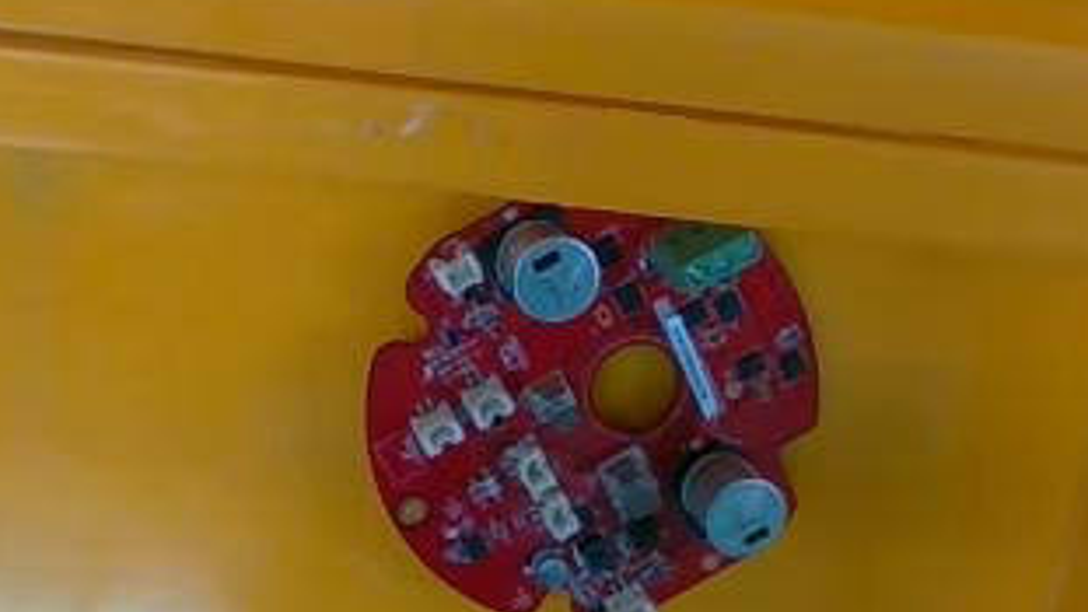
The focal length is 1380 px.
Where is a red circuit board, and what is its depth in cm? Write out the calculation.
Pixel: (477, 435)
Opposite edges: (367, 395), (796, 437)
Span in pixels = sqrt((796 - 367)**2 + (437 - 395)**2) = 431 px
Physical span ~ 8.8 cm
Depth = focal length * physical span / span in pixels = 1380 * 8.8 / 431 = 28.2 cm
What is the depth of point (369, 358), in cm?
27.6
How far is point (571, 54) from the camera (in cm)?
19.5
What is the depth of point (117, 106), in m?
0.196
